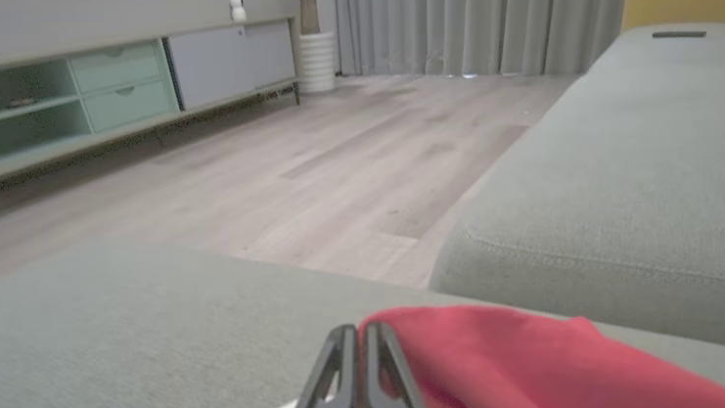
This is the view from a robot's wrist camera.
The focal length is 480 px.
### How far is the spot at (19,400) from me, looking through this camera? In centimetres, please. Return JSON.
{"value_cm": 26.3}

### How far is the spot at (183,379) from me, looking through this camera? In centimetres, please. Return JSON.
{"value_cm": 26.8}

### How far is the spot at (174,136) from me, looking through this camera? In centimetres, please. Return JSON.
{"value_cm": 269.7}

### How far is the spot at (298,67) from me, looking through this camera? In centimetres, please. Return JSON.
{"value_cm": 317.2}

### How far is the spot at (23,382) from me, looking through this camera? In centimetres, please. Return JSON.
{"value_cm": 28.0}

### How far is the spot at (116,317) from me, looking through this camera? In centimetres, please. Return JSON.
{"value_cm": 34.8}

